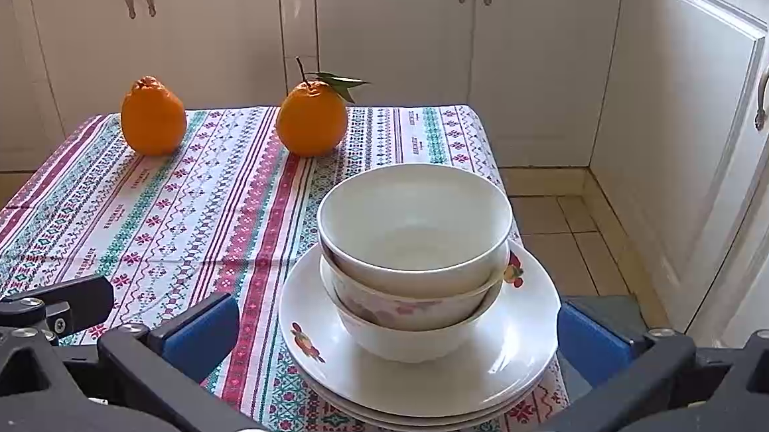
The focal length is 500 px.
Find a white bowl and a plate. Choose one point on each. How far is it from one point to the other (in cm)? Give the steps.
White bowl: at (415, 229), depth ~ 30.6 cm
Plate: at (510, 349), depth ~ 30.0 cm
Difference in the image plane ~ 9.9 cm
Depth difference = 30.6 - 30.0 = 0.6 cm
Distance = sqrt(difference in the image plane**2 + depth difference**2) = sqrt(9.9**2 + 0.6**2) = 9.9 cm
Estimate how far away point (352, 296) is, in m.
0.252
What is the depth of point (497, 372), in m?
0.286
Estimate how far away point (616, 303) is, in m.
1.051
